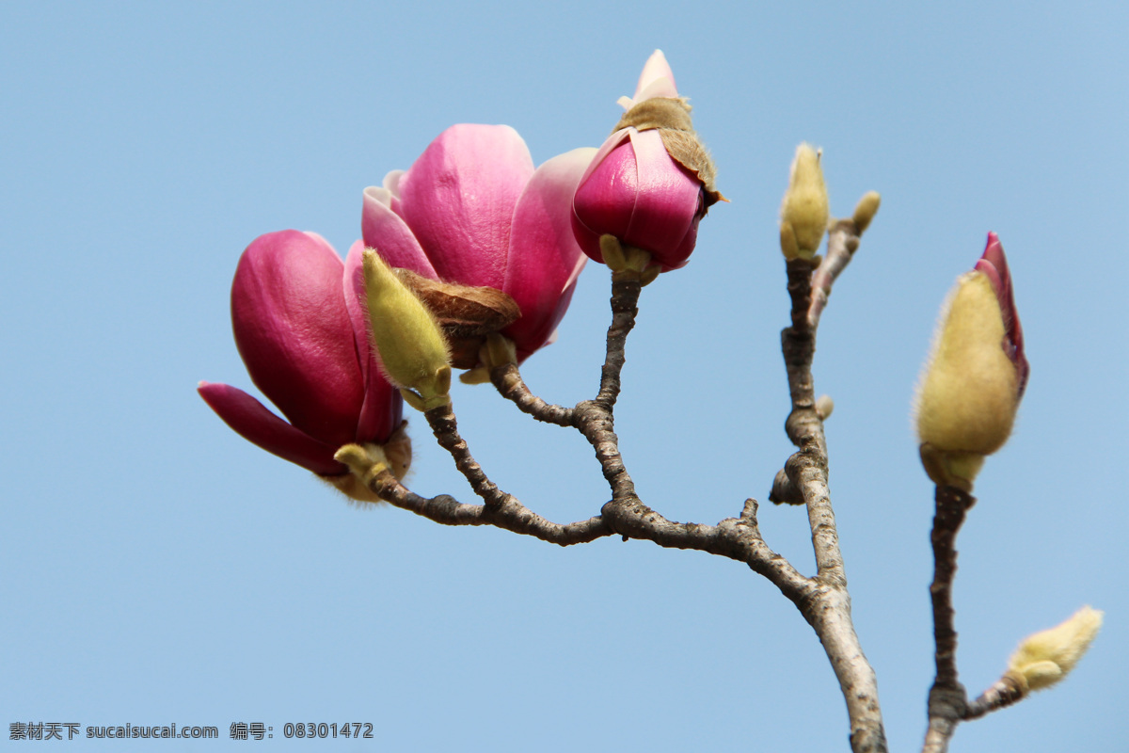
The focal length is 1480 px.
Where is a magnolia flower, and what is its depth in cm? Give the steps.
Position in the image: (307, 357)
Opposite edges: (276, 232), (343, 490)
Apparent size = √((343 − 276)² + (490 − 232)²) = 267 px
Physical size ≈ 6.6 cm
Distance = focal length × physical size / apparent size = 1480 × 6.6 / 267 = 36.6 cm
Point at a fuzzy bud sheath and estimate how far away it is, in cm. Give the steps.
Position in the image: (971, 374)
Opposite edges: (950, 482), (993, 233)
Apparent size = √((993 − 950)² + (482 − 233)²) = 253 px
Physical size ≈ 4.5 cm
Distance = focal length × physical size / apparent size = 1480 × 4.5 / 253 = 26.3 cm
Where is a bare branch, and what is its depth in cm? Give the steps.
Position in the image: (489, 514)
Opposite edges: (369, 487), (609, 534)
Apparent size = √((609 − 369)² + (534 − 487)²) = 245 px
Physical size ≈ 5.6 cm
Distance = focal length × physical size / apparent size = 1480 × 5.6 / 245 = 33.8 cm
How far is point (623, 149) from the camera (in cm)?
34.9
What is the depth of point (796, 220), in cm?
33.4
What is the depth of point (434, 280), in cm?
35.8
